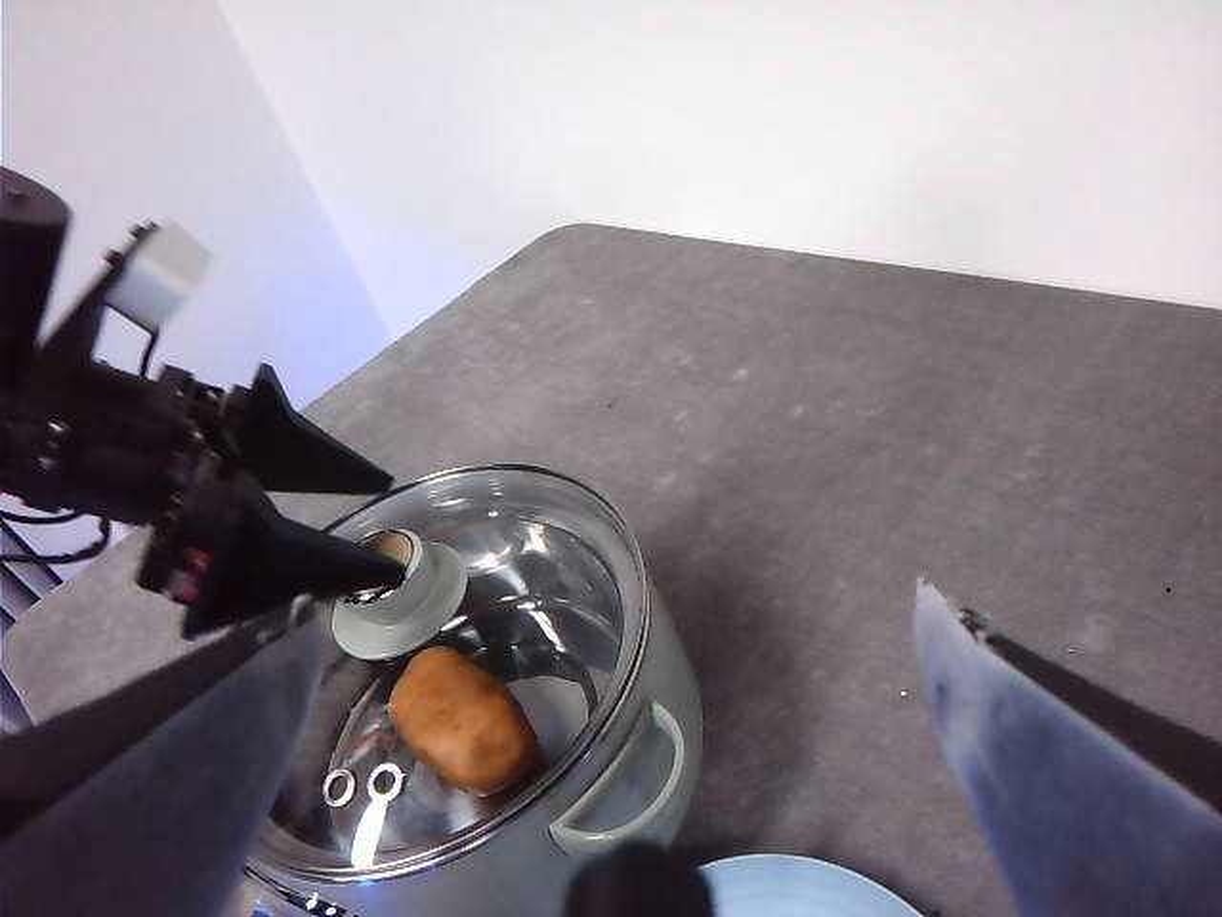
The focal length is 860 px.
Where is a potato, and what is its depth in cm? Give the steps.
Pixel: (461, 719)
Endpoints: (419, 757), (507, 687)
Size in pixels = sqrt((507 - 419)^2 + (757 - 687)^2) = 112 px
Physical size: about 5.6 cm
Distance = focal length * physical size / size in pixels = 860 * 5.6 / 112 = 43.0 cm
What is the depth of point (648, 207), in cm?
104.3
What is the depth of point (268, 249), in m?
1.45
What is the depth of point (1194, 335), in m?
0.67
